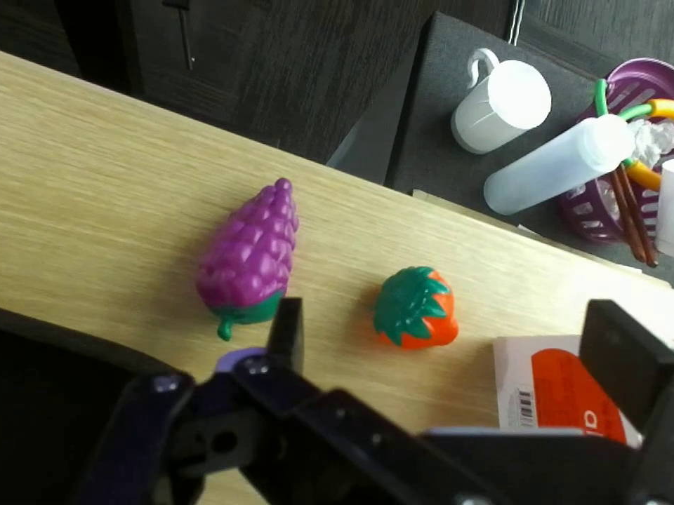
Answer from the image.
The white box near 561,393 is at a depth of 10.0 inches.
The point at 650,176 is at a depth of 20.1 inches.
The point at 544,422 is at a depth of 10.5 inches.
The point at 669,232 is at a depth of 19.6 inches.
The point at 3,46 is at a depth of 40.4 inches.
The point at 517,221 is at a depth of 23.4 inches.
